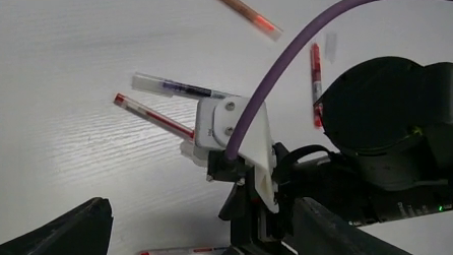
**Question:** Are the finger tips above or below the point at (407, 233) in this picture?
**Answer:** In the picture, the finger tips are above the point at (407, 233).

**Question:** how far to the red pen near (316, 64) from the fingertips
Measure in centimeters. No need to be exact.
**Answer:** It's 41 cm.

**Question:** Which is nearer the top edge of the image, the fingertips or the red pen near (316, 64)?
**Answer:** The red pen near (316, 64) is nearer the top of the image than the fingertips.

